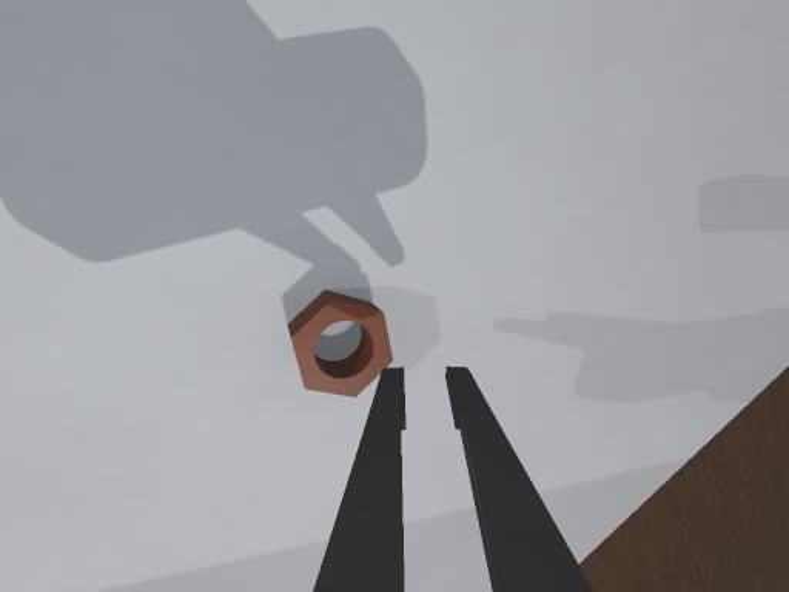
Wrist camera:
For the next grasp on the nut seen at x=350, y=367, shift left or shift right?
left
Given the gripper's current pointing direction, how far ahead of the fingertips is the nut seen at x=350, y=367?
~2.6cm
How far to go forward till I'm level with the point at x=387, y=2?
~8.0cm
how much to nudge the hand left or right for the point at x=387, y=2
1.4cm to the left
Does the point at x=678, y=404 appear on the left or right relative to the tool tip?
right
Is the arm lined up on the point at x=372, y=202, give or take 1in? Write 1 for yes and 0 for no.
0
